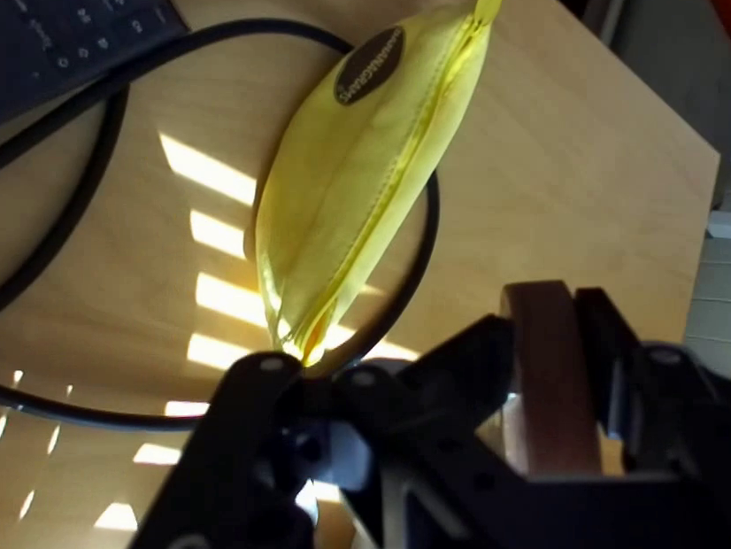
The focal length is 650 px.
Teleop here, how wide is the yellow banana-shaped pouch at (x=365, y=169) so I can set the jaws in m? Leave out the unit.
0.080
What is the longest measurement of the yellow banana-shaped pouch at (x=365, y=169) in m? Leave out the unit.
0.185
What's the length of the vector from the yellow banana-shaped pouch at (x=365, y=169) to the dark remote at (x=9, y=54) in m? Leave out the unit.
0.151
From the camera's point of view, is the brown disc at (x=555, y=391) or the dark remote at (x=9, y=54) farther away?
dark remote
